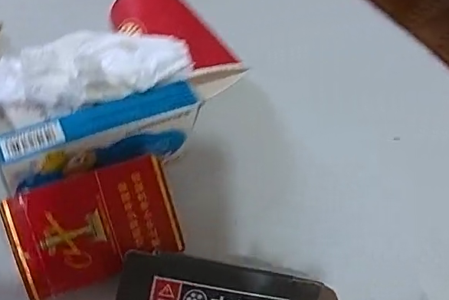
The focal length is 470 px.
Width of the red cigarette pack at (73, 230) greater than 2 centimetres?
Yes
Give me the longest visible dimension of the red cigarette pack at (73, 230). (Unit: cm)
8.5 centimetres
